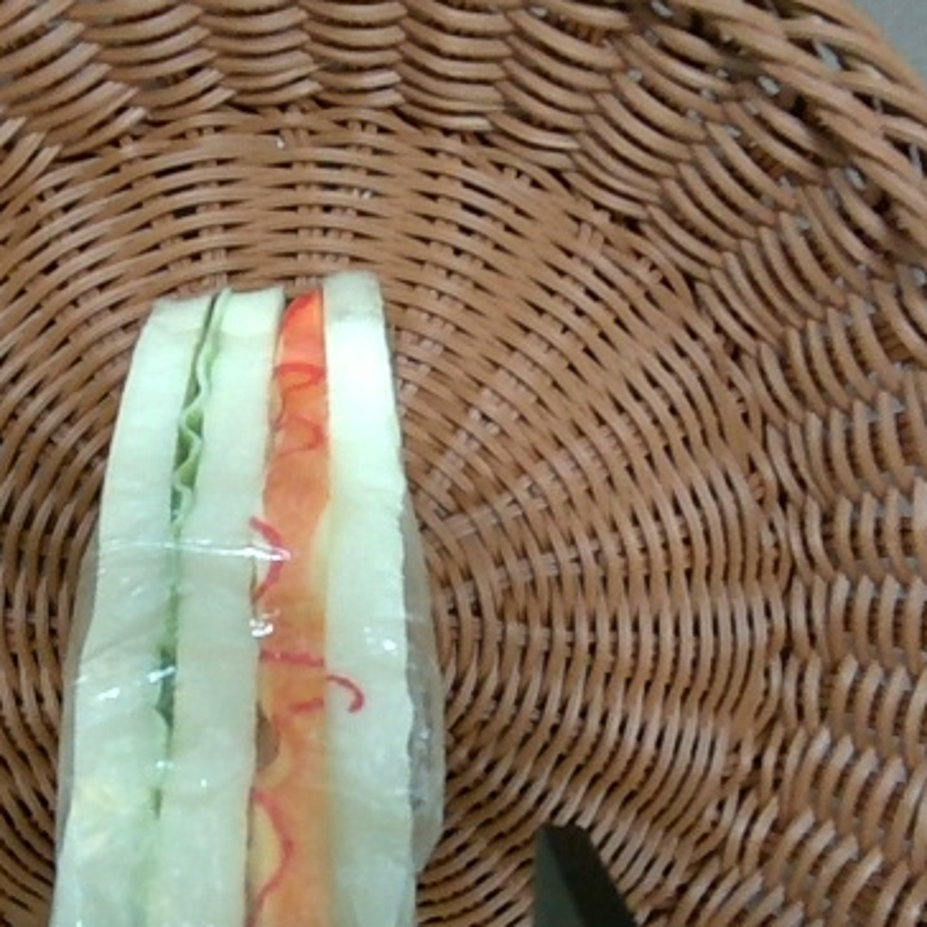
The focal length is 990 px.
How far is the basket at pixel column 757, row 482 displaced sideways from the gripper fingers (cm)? Right 10.7 cm.
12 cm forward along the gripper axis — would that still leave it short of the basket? No.
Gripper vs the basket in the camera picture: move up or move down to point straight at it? Up.
